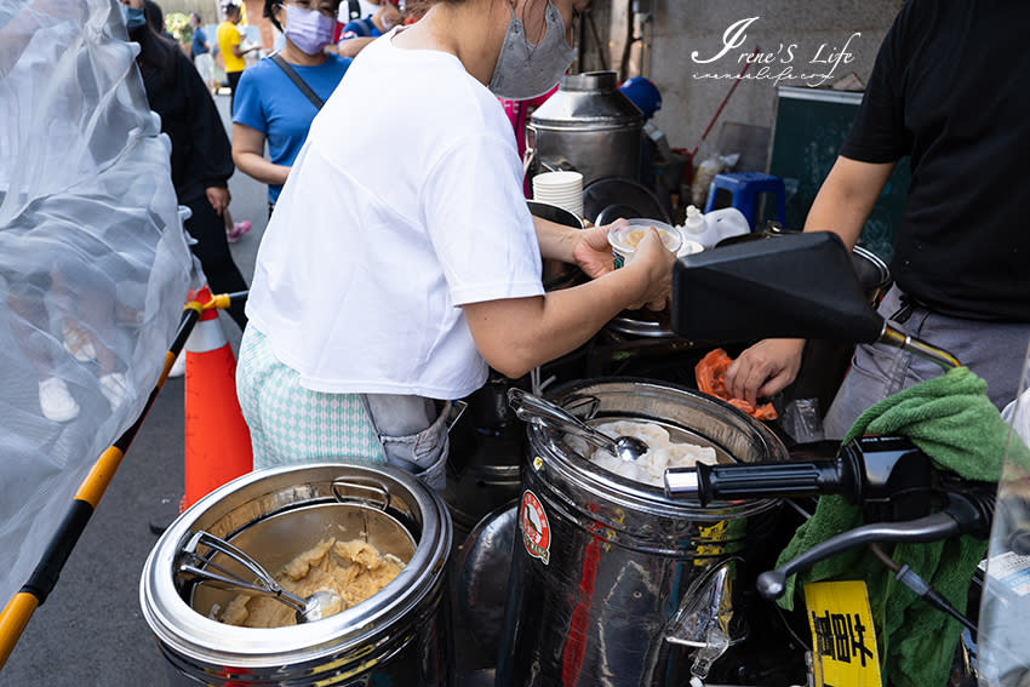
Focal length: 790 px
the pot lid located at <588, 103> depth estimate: 2.45 m
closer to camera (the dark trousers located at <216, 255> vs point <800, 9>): the dark trousers located at <216, 255>
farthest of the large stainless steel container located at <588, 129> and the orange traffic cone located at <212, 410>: the large stainless steel container
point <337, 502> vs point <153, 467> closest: point <337, 502>
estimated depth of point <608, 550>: 1.09 m
